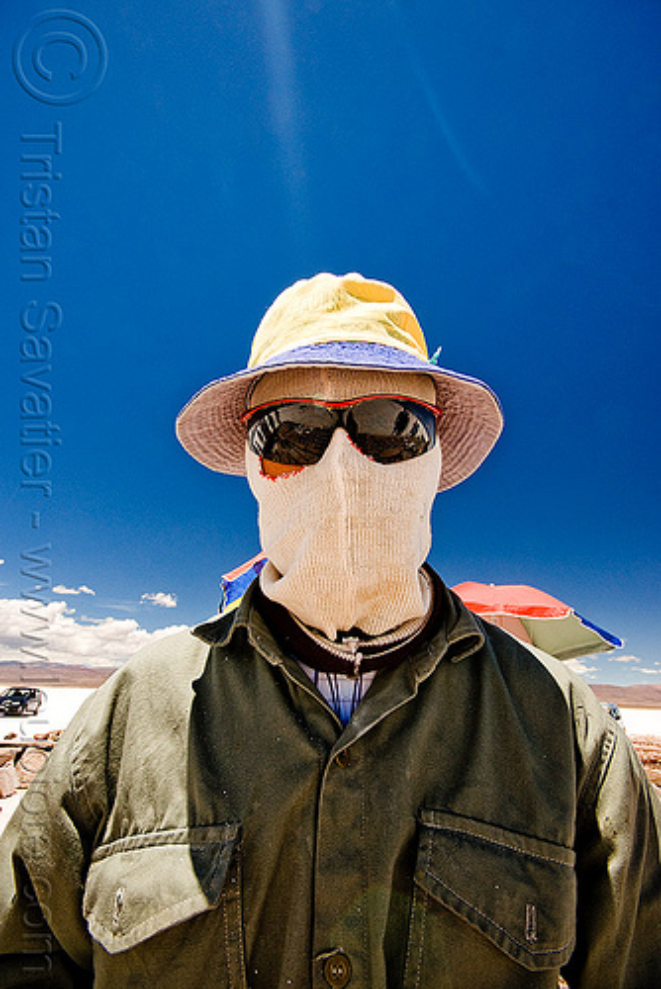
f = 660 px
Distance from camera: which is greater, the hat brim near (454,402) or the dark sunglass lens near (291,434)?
hat brim
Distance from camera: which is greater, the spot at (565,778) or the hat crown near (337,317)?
hat crown near (337,317)
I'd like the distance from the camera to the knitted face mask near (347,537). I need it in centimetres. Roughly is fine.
50
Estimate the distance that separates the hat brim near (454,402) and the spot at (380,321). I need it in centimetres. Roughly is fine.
11
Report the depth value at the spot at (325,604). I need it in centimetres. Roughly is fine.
50
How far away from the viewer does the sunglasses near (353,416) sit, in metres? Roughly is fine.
0.52
